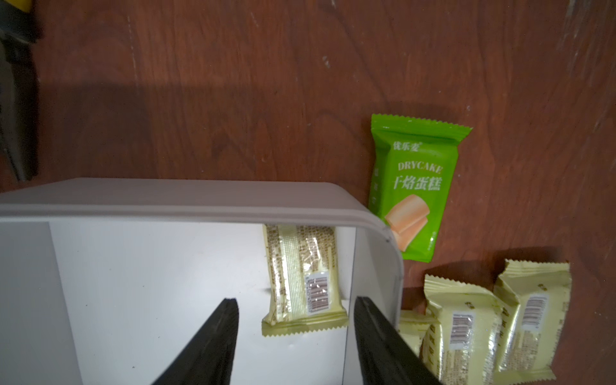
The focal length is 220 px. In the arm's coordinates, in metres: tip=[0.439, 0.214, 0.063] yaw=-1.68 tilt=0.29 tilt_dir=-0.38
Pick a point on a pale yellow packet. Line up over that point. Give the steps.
Pale yellow packet: at (301, 276)
Where the gripper would land: (296, 271)
Gap right in the picture ≈ 0.002 m
Gap up in the picture ≈ -0.004 m
Picture right, in the arm's axes = (cos(yaw), sin(yaw)) = (cos(-1.68), sin(-1.68)) = (-0.109, -0.994)
Picture up, in the arm's axes = (-sin(yaw), cos(yaw)) = (0.994, -0.109)
Move = gap right × picture right + gap up × picture up = 0.002 × (-0.109, -0.994) + (-0.004) × (0.994, -0.109) = (-0.004, -0.002) m
New position = tip + move = (0.439, 0.214) + (-0.004, -0.002) = (0.435, 0.212) m
Distance to move = √((-0.004)² + (-0.002)²) = 0.004 m
Lined up to begin with (within 0.02 m)? 0.004 < 0.02, so yes
